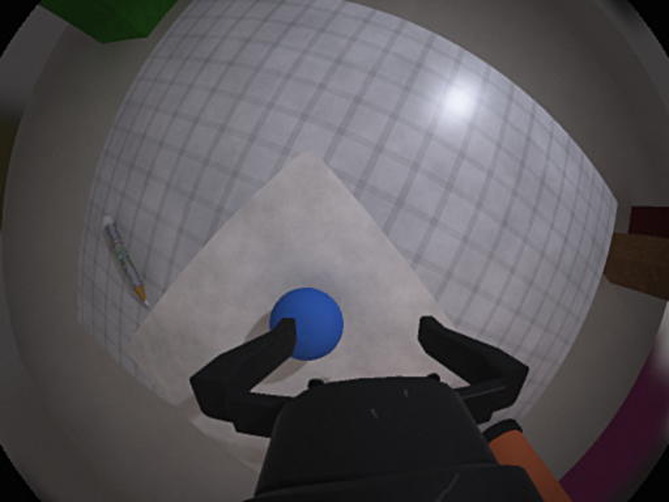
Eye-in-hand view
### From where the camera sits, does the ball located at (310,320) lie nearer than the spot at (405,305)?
Yes

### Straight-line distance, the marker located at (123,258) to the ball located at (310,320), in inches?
8.9 inches

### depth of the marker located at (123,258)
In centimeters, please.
19.5 centimeters

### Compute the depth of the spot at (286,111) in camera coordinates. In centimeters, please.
18.7 centimeters

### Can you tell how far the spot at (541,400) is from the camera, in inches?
35.4 inches

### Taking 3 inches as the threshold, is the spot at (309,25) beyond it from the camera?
Yes

